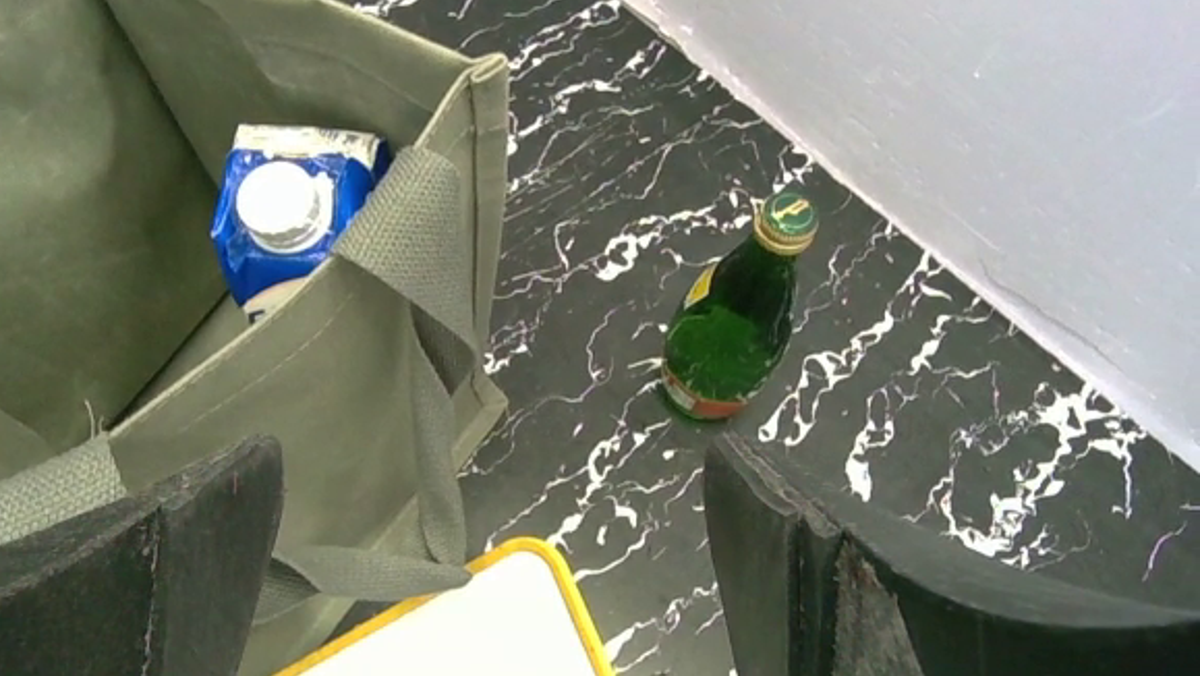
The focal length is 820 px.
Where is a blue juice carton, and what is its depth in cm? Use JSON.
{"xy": [295, 181], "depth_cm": 30.1}
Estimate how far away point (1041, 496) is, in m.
0.515
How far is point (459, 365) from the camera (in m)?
0.286
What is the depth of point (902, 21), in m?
0.522
